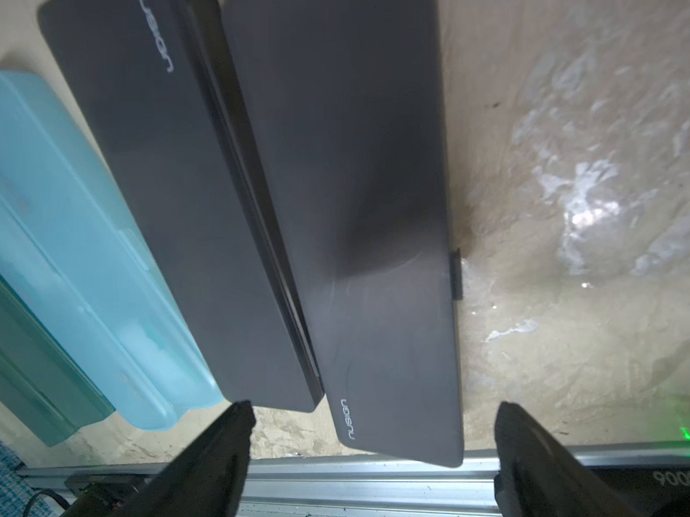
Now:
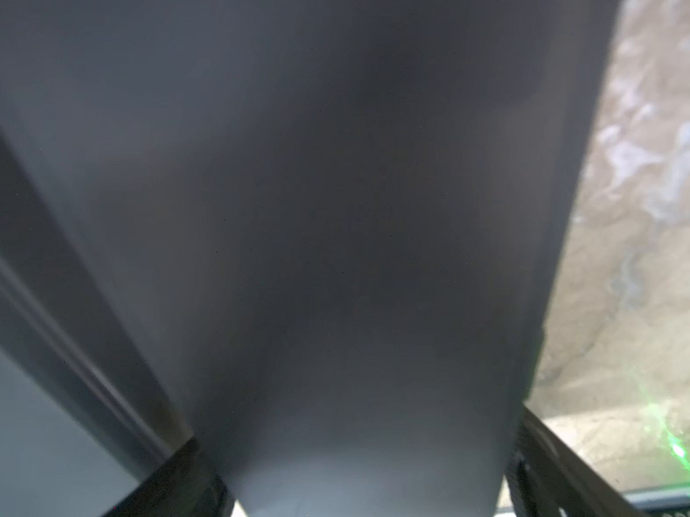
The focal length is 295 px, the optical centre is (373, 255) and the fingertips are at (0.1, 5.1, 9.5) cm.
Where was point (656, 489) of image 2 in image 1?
[643, 445]
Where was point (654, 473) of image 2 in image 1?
[637, 427]
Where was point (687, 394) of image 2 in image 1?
[639, 347]
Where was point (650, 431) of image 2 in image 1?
[620, 380]
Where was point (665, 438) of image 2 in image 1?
[634, 389]
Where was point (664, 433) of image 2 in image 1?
[632, 383]
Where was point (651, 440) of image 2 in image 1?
[623, 389]
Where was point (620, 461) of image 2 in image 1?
[603, 409]
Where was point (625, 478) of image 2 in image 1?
[613, 429]
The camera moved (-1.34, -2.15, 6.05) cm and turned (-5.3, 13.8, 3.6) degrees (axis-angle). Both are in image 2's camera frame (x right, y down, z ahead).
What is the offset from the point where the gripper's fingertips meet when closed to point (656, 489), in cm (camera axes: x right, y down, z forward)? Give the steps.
In image 1: (643, 445)
Lens distortion: small
With the camera's turn undone = (643, 445) rotated by (5.3, -13.8, -3.6) degrees = (534, 371)
Shift in x = 534 - 656 = -122 px
Pixels from centre = 534 - 373 = 161 px
Depth = (focal length * move right - pixels from centre * move ahead) / shift = (295 * (-1.34) - 161 * 6.05) / (-122) = (-395.3 - 974.05) / (-122) = -1369.35 / (-122) = 11.2 cm
Right of the camera ~ 10.8 cm
Down from the camera ~ 8.3 cm
Offset = (right, down, depth) - fingertips = (10.8, 8.3, 11.2) - (0.1, 5.1, 9.5) = (10.7, 3.2, 1.7) cm
Between the fingers? no
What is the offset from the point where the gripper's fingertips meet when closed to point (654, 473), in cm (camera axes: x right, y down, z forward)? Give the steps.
In image 1: (637, 427)
Lens distortion: small
With the camera's turn undone = (637, 427) rotated by (5.3, -13.8, -3.6) degrees = (530, 358)
Shift in x = 530 - 654 = -124 px
Pixels from centre = 530 - 373 = 157 px
Depth = (focal length * move right - pixels from centre * move ahead) / shift = (295 * (-1.34) - 157 * 6.05) / (-124) = (-395.3 - 949.85) / (-124) = -1345.15 / (-124) = 10.8 cm
Right of the camera ~ 10.3 cm
Down from the camera ~ 7.5 cm
Offset = (right, down, depth) - fingertips = (10.3, 7.5, 10.8) - (0.1, 5.1, 9.5) = (10.2, 2.4, 1.3) cm
Between the fingers? no
